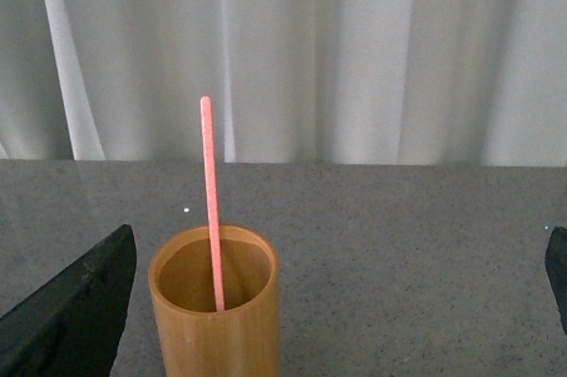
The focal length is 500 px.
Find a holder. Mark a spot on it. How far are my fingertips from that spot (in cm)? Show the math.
Where the fingertips would meet: at (329, 239), depth ~ 10.0 cm
Holder: at (212, 347), depth ~ 28.9 cm
Forward = object depth - fingertip depth = 28.9 - 10.0 = 18.9 cm
Right of the fingertips ~ -5.3 cm
Down from the fingertips ~ 10.6 cm
Straight-line distance = sqrt(forward**2 + right**2 + down**2) = sqrt(18.9**2 + (-5.3)**2 + 10.6**2) = 22.3 cm
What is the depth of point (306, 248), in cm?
51.1
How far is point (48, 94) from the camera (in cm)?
63.7
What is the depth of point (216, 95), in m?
0.626
